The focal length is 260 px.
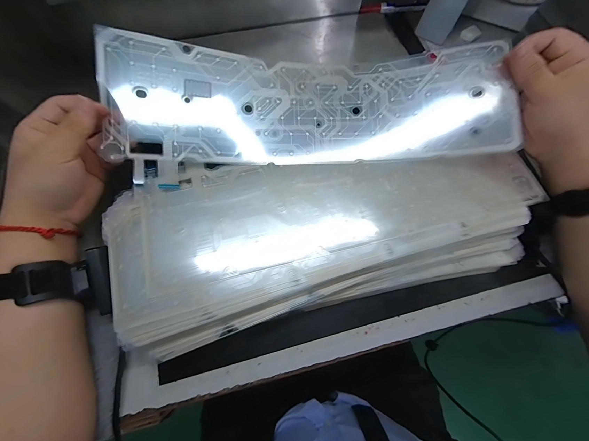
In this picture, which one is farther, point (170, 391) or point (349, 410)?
point (349, 410)

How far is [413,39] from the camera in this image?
0.45 metres

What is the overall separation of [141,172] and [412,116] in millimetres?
301

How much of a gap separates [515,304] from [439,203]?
16.5cm

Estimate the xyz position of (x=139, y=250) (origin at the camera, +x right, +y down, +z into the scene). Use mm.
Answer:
(-155, 30, 255)

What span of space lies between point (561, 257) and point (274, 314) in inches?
13.44

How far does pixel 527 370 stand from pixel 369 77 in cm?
142.6

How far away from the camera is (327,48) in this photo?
41.8 cm

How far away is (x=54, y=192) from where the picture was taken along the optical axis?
0.23 metres

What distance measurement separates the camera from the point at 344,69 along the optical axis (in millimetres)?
304

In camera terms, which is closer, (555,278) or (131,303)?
(131,303)

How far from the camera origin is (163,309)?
23.9 centimetres

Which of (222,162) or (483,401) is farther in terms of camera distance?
(483,401)

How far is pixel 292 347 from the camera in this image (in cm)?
28.0

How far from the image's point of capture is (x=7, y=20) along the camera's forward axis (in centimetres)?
29.3

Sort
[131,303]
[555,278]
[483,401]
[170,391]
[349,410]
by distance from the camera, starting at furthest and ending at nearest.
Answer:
[483,401], [349,410], [555,278], [170,391], [131,303]

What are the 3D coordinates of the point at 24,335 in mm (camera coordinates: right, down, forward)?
(-226, 96, 213)

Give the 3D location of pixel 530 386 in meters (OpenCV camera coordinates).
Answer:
(0.989, 0.698, 1.069)

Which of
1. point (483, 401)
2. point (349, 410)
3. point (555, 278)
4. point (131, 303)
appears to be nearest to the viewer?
point (131, 303)

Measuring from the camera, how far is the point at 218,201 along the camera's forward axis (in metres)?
0.27

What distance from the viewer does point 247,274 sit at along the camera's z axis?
0.804 feet

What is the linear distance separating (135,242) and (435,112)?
0.35 m

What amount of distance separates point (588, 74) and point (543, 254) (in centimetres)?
20.0
